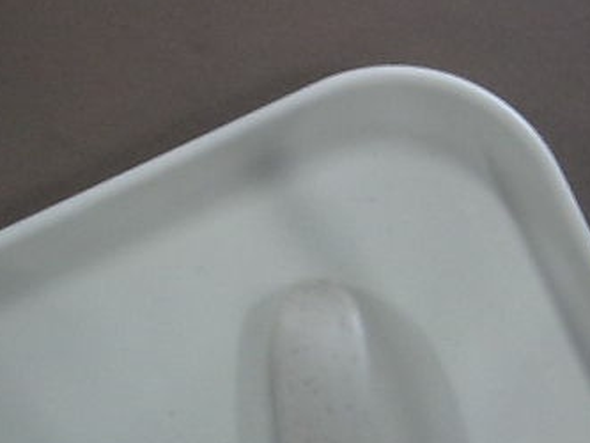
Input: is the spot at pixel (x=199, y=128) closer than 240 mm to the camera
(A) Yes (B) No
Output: A
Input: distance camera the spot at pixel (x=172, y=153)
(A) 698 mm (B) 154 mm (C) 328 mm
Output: B
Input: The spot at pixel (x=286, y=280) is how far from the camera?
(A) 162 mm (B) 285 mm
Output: A
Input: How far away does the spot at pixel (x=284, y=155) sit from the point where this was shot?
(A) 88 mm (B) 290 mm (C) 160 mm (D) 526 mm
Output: C
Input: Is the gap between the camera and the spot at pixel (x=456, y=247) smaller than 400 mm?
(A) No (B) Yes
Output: B
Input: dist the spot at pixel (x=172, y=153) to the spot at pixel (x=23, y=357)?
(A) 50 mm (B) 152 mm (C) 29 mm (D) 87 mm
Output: A
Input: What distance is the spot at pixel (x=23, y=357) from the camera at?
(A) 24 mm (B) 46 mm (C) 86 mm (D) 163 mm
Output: D
